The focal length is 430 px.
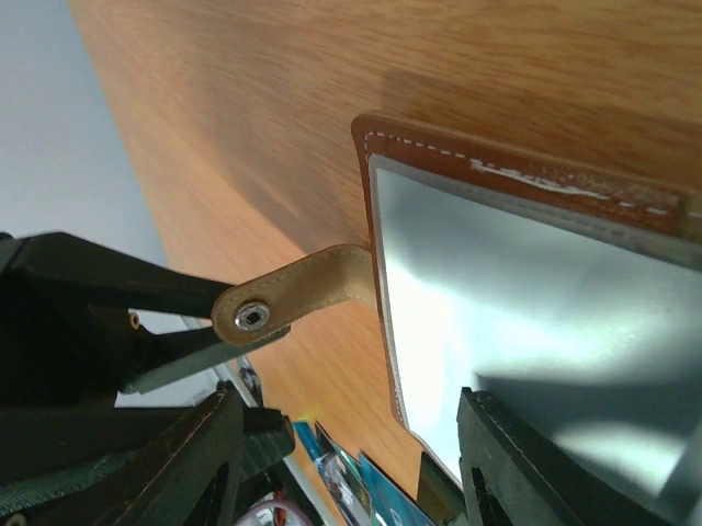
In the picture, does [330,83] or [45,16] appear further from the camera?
[45,16]

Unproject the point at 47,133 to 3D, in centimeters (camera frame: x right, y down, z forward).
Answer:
(-32.5, -13.7, 46.1)

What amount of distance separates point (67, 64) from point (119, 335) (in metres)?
0.43

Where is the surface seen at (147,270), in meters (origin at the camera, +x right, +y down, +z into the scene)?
(-0.061, 0.003, 0.130)

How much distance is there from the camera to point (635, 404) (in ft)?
0.20

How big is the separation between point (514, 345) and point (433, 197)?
2.9cm

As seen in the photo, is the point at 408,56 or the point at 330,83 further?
the point at 330,83

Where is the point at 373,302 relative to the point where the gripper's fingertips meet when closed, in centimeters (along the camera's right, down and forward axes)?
(0.7, -2.2, 2.8)

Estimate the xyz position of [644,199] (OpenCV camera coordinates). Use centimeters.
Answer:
(3.5, -0.7, 5.0)

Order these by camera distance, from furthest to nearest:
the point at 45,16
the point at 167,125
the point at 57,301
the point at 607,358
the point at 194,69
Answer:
the point at 45,16
the point at 167,125
the point at 194,69
the point at 57,301
the point at 607,358

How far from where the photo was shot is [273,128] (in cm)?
13.5

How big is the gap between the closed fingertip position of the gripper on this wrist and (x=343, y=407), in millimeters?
107

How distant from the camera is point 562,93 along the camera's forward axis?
0.06m

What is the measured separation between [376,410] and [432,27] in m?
0.13

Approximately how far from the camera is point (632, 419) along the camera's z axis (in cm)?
6.3

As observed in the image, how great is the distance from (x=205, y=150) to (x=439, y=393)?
0.16 meters

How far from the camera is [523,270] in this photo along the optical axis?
0.07 metres

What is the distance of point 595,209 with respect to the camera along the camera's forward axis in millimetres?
54

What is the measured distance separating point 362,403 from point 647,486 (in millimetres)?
117

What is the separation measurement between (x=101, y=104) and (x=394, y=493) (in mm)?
497

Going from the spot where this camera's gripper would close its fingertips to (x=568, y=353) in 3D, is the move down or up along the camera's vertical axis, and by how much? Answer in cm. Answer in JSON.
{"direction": "up", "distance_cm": 1.9}

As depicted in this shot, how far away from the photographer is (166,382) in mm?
156

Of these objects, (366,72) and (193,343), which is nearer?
(366,72)

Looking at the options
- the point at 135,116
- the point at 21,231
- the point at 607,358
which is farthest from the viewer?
the point at 21,231

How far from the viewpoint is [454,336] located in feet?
0.29

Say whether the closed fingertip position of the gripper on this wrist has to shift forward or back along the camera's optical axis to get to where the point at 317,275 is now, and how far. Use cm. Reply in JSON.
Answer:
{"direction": "forward", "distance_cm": 2.2}

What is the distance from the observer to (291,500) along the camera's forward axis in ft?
1.37
